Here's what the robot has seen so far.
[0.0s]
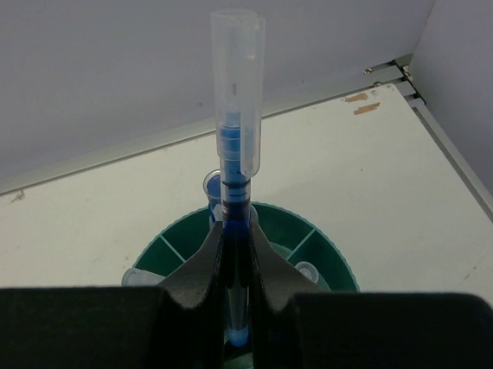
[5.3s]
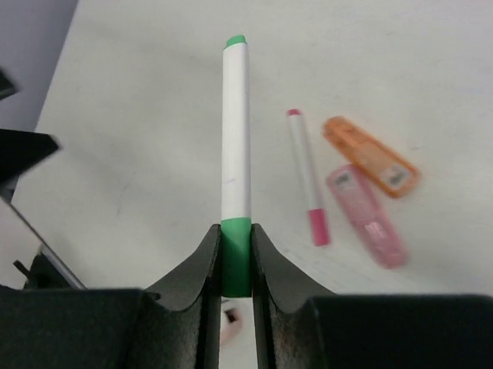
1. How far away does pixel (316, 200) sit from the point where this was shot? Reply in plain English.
Close to 28.9cm.
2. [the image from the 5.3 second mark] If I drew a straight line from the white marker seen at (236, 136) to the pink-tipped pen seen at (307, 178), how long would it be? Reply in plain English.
I'd say 16.4cm.
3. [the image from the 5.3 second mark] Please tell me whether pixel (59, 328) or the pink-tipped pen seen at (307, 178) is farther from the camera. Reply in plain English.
It's the pink-tipped pen seen at (307, 178).
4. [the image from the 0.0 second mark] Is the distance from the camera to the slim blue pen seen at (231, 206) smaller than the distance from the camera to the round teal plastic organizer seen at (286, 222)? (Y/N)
Y.
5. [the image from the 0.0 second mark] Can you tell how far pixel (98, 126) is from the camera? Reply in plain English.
The camera is 38.0cm from pixel (98, 126).
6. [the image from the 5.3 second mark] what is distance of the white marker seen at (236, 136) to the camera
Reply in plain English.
Its depth is about 14.2cm.
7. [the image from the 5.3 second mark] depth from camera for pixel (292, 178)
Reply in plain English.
Approximately 30.4cm.
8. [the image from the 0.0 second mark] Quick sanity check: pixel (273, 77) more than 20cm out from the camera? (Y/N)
Y.
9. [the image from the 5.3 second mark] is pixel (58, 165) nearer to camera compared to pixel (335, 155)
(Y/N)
N.
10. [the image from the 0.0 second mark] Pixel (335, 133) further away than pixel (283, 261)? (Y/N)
Y.
